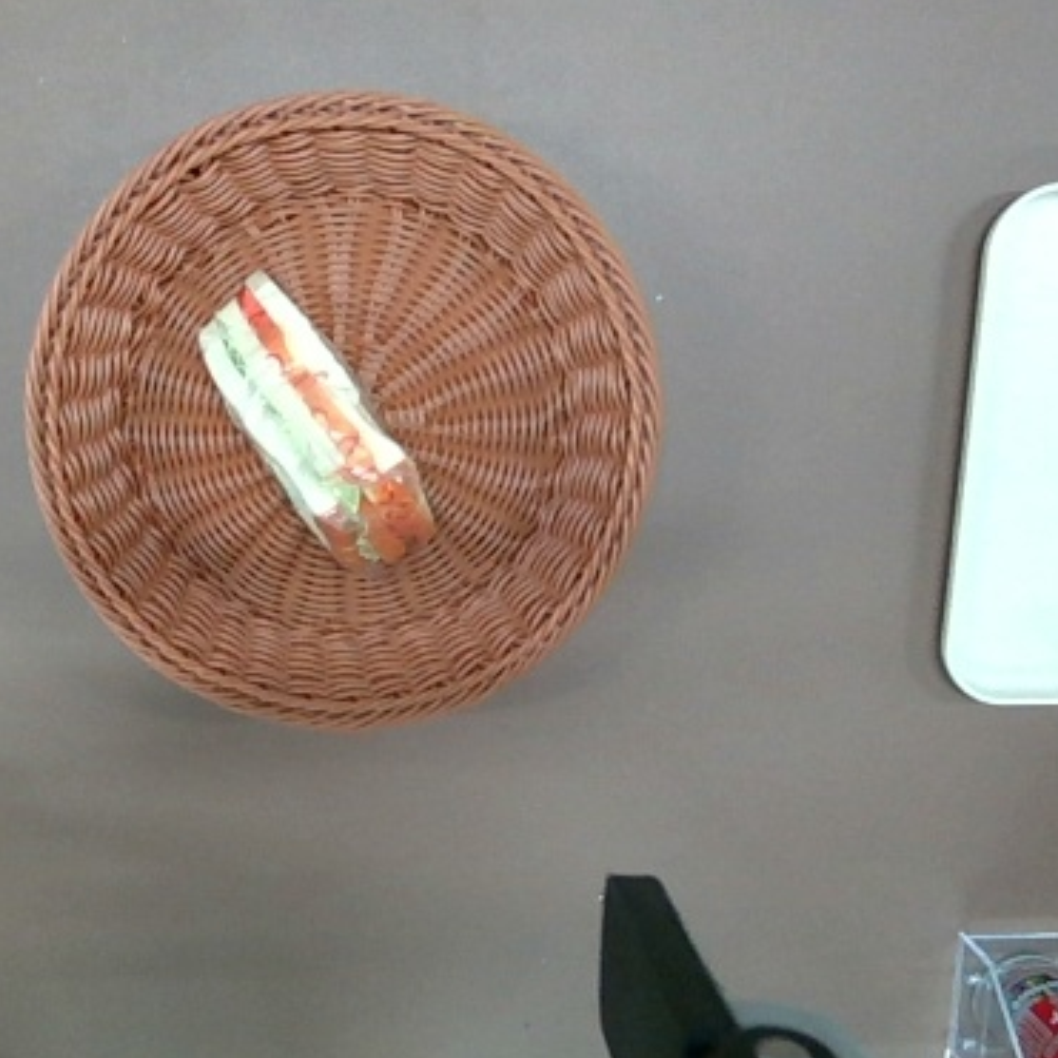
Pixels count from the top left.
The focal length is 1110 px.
- Would the gripper need to open wider for the sandwich than for the basket at (506,380)?
= no
- After exchanging the two side halves of this picture, would the right half contain the sandwich?
= yes
- Were the photo reflected across its horizontal midline, where would the sandwich end up, left or right?
= left
- Shooting from very close at one fixed distance, which of the basket at (506,380) or the sandwich would need more photos stitched together to cover all of it?
= the basket
